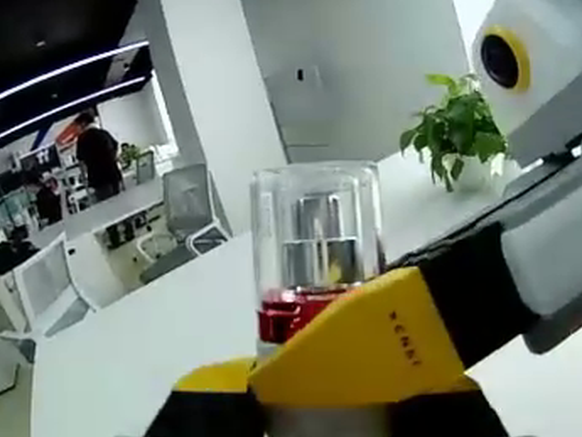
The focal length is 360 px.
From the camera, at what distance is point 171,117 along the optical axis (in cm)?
310.4

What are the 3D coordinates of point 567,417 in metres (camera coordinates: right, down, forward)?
(0.334, 0.257, 0.288)

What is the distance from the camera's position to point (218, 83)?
2780mm

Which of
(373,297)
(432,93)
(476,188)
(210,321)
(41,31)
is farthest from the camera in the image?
(41,31)

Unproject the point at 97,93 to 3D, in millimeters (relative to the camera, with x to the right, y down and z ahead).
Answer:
(-3107, -1905, 4780)

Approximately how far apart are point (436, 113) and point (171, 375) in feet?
3.091

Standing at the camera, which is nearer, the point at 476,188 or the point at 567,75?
the point at 567,75

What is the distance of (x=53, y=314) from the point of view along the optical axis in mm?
1482

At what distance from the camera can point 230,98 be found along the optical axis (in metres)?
2.862

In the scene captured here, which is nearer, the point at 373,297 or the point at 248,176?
the point at 373,297

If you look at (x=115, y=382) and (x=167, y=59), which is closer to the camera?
(x=115, y=382)

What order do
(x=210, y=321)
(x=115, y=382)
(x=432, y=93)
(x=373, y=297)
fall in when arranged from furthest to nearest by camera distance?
1. (x=432, y=93)
2. (x=210, y=321)
3. (x=115, y=382)
4. (x=373, y=297)

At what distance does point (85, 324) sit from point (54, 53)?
453.9cm

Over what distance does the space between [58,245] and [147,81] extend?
4386 millimetres

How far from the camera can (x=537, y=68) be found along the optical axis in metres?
0.092

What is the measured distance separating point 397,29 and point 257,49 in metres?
1.940

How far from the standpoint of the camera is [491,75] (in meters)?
0.119

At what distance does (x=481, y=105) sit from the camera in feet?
2.821

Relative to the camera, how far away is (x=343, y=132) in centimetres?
336.9

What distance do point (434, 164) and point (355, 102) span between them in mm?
2324

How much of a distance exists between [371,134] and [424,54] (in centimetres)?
93.3

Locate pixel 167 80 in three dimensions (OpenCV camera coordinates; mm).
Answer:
(-1109, -1200, 2850)

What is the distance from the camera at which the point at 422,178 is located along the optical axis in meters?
1.209
